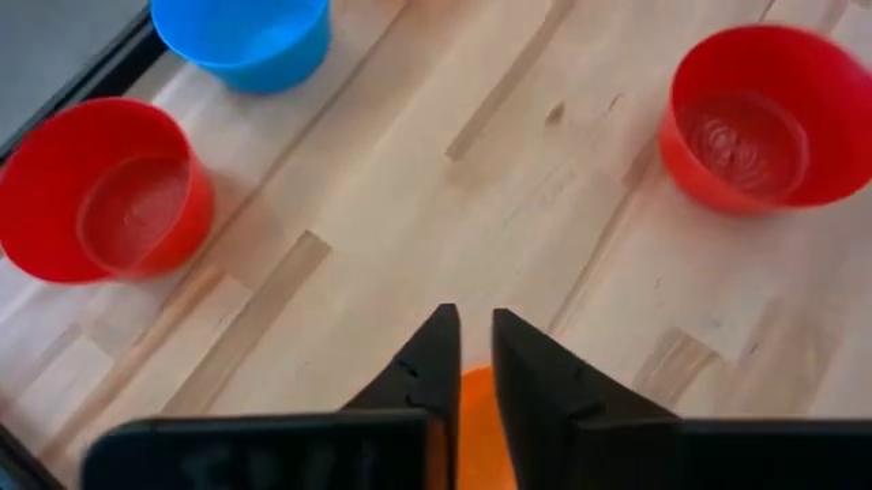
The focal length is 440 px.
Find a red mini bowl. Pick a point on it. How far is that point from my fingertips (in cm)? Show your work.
Where the fingertips would meet: pixel (480, 326), depth: about 11.0 cm
Red mini bowl: pixel (106, 189), depth: about 30.2 cm
Forward = object depth - fingertip depth = 30.2 - 11.0 = 19.2 cm
Right of the fingertips: about -24.1 cm
Down from the fingertips: about -6.0 cm
Distance = sqrt(forward^2 + right^2 + down^2) = sqrt(19.2^2 + (-24.1)^2 + (-6.0)^2) = 31.4 cm
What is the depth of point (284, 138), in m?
0.31
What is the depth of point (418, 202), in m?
0.29
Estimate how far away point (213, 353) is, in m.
0.28
